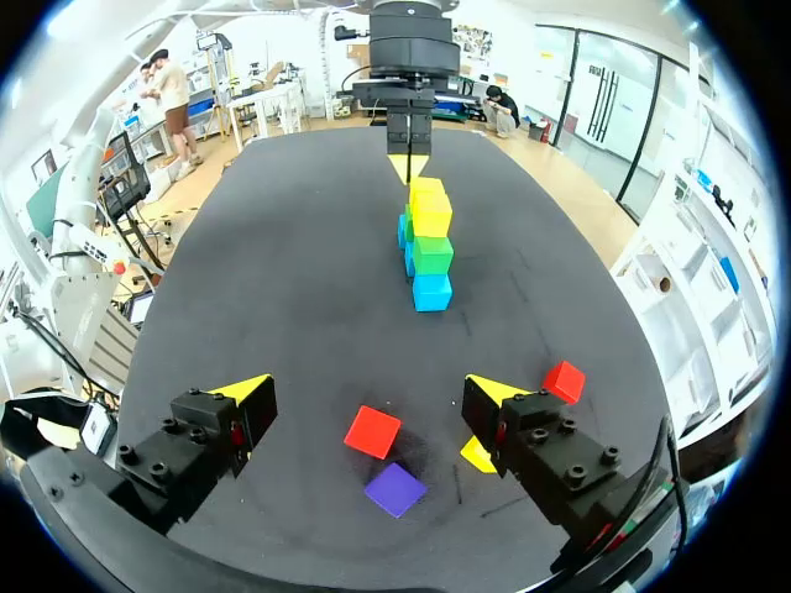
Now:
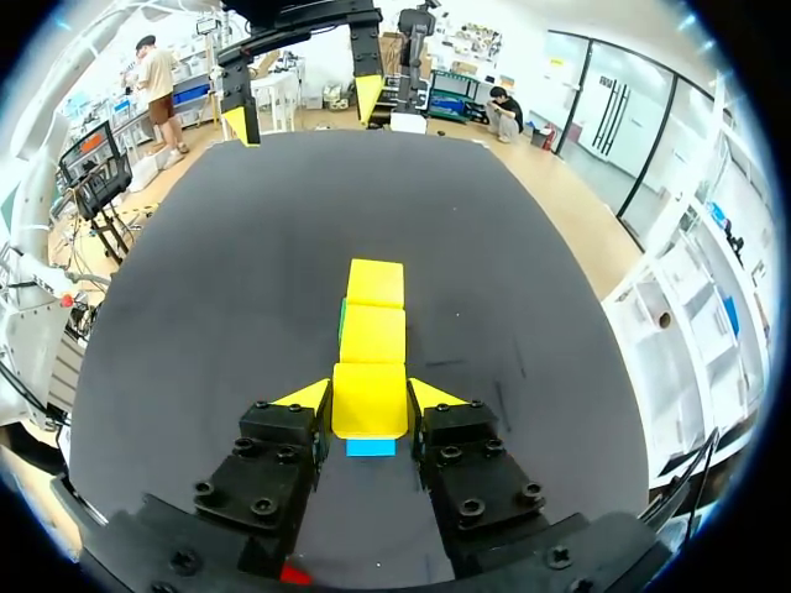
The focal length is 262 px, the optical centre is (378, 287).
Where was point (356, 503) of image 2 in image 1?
[429, 347]
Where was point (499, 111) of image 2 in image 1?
[496, 108]
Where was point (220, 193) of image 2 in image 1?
[277, 171]
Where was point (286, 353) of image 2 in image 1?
[362, 255]
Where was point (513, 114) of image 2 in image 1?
[509, 110]
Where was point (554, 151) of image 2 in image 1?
[551, 143]
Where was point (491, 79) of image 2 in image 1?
[485, 78]
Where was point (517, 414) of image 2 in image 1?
[530, 291]
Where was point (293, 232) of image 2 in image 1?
[350, 191]
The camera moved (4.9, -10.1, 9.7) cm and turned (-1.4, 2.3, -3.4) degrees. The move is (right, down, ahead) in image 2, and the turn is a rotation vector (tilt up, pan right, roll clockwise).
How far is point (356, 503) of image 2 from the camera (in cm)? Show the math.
Same point in image 1: (429, 347)
Lens distortion: too large to triangulate
Depth by eye ≈ 13.6 cm
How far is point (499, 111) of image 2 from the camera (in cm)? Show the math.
Same point in image 1: (496, 108)
Lens distortion: too large to triangulate
Depth by eye ≈ 262.2 cm
